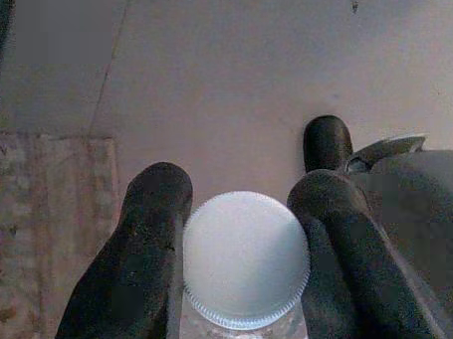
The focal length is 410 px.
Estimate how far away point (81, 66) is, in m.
0.648
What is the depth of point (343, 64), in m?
0.595
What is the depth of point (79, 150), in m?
0.665
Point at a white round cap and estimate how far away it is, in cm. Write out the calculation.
Position in the image: (245, 252)
Opposite edges: (246, 192), (246, 329)
Apparent span = 329 - 192 = 137 px
Actual span ≈ 2.9 cm
Distance from the camera = focal length · actual span / apparent span = 410 · 2.9 / 137 = 8.7 cm
